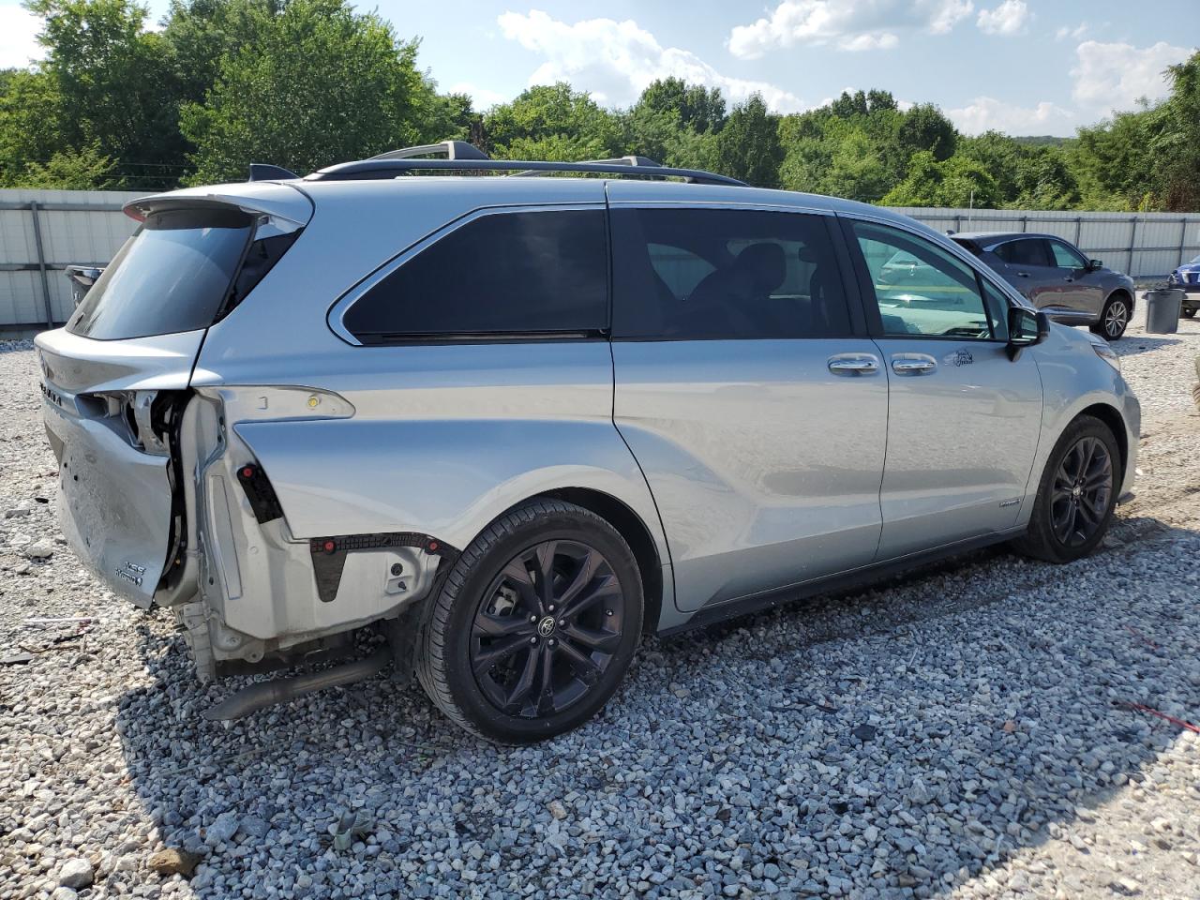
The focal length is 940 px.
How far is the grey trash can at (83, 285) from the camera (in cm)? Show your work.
Edge pixels: (77, 264), (77, 307)
Physical size ≈ 19.3 cm
Size in pixels = 307 - 264 = 43 px
Depth = focal length × physical size / size in pixels = 940 × 19.3 / 43 = 421.9 cm
